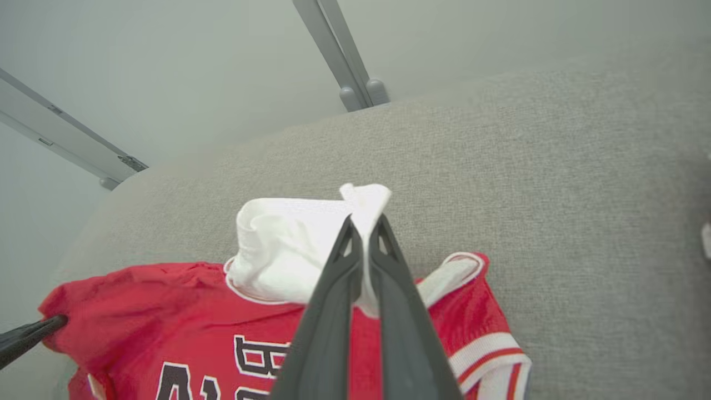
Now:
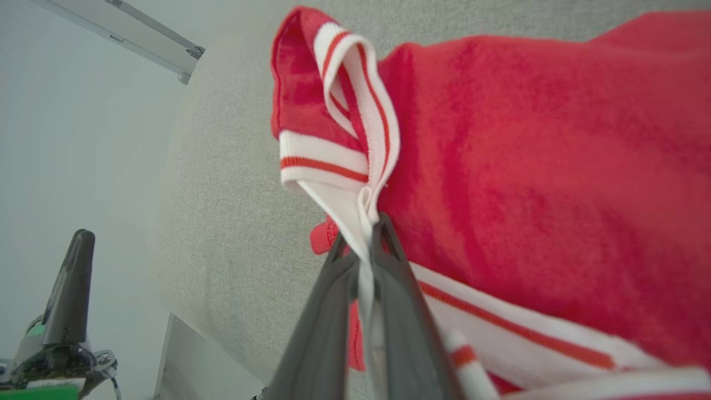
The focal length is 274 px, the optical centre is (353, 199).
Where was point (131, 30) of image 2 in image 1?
[63, 136]
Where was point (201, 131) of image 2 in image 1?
[85, 267]
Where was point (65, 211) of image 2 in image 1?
out of view
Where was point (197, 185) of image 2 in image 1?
hidden
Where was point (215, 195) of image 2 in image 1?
hidden
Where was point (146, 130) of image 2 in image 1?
[50, 229]
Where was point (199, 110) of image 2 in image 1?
[91, 244]
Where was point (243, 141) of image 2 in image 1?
hidden
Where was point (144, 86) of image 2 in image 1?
[61, 187]
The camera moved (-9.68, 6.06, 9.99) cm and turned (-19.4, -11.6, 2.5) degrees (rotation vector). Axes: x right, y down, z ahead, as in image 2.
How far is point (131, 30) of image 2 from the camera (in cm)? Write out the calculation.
Match in image 1: (63, 136)
Lens distortion: too large to triangulate
Estimated depth ≈ 89.0 cm
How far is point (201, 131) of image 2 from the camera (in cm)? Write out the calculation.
Match in image 1: (85, 267)
Lens distortion: too large to triangulate
Estimated depth ≈ 36.3 cm
